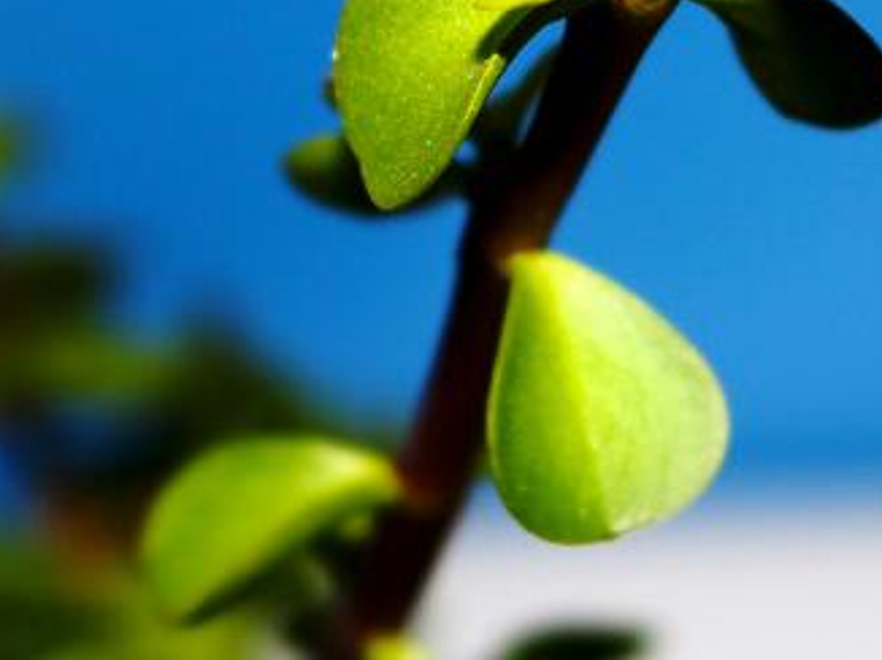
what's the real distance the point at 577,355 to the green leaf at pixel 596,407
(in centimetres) approx. 0.3 cm
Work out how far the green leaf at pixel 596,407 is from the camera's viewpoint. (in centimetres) approx. 14.0 cm
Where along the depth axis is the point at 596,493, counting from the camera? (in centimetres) approx. 13.7 cm
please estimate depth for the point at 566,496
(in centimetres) approx. 13.7 cm
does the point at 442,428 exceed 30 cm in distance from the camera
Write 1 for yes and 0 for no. 0
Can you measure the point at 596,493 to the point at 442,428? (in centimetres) approx. 1.9 cm
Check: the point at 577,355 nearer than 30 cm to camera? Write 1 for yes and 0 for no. 1
